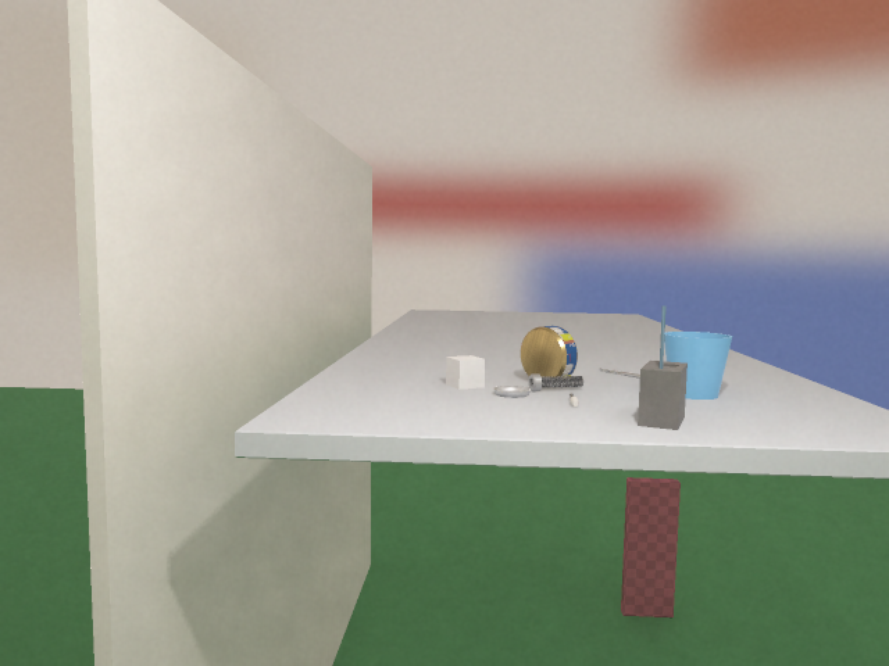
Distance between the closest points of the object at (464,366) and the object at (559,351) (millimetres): 76
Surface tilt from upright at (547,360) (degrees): 0
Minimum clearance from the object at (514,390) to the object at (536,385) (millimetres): 10
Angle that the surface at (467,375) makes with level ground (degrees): 90
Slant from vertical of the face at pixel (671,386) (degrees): 0
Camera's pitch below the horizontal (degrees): 6
